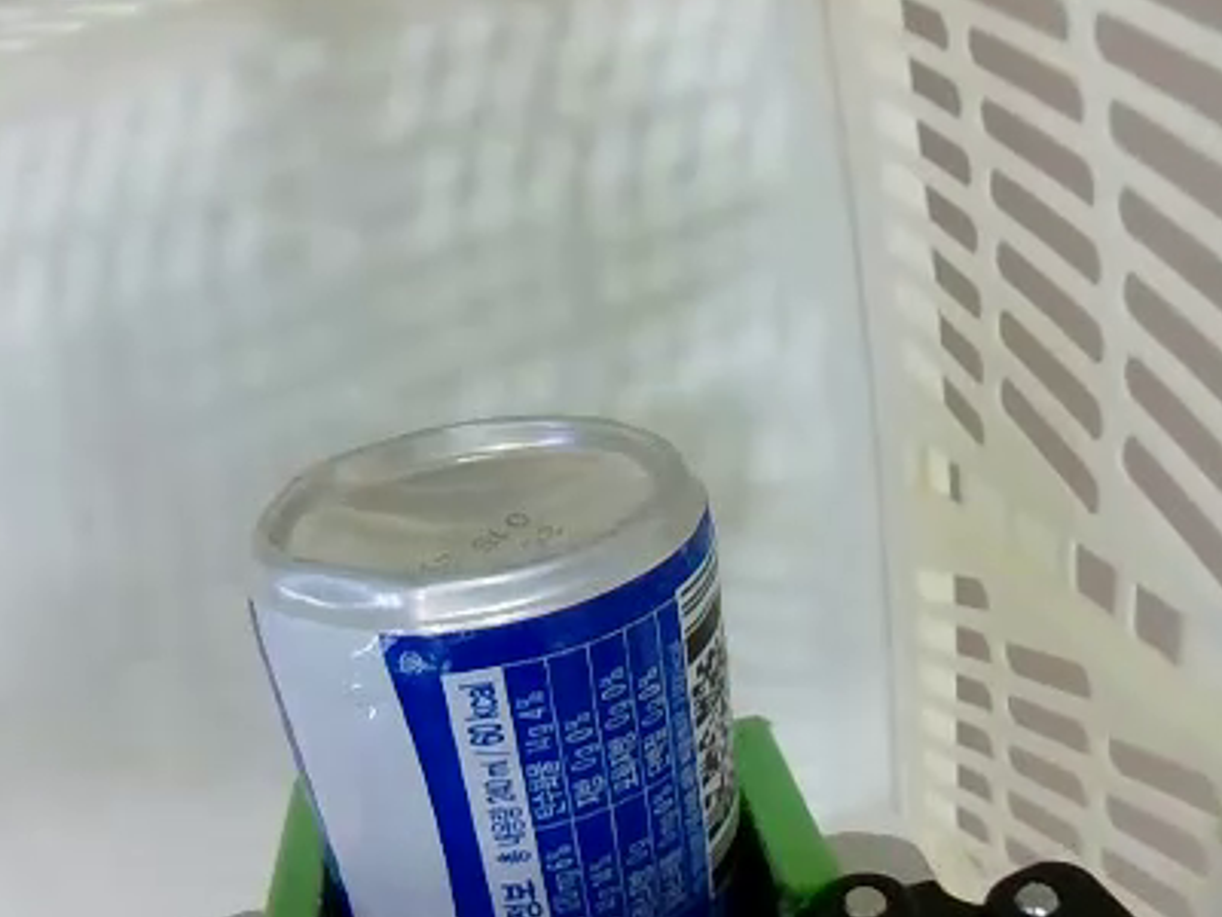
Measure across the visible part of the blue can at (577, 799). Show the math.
Physical size: about 4.5 cm
Endpoints: (317, 824), (734, 784)
Size in the image = sqrt((734 - 317)^2 + (824 - 784)^2) = 419 px
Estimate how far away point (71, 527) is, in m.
0.218
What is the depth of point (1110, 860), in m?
0.167
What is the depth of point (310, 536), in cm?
11.5
